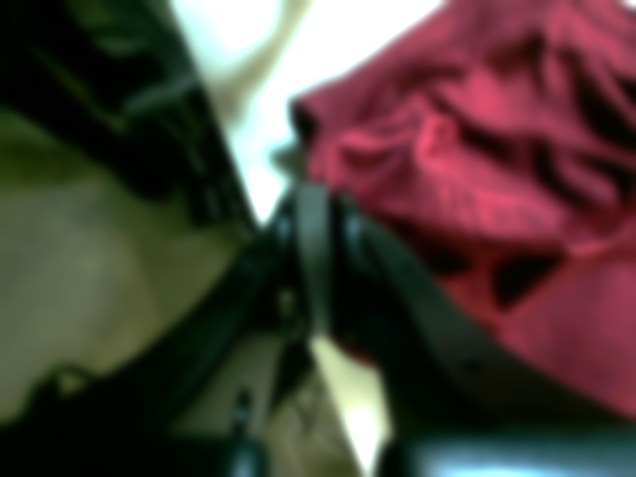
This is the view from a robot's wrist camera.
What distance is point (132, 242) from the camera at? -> 1137 millimetres
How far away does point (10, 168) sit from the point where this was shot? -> 1233 millimetres
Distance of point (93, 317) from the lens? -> 1117 millimetres
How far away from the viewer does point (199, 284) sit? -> 1092 millimetres
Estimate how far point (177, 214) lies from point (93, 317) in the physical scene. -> 401 millimetres
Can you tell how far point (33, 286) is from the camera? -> 1158 millimetres
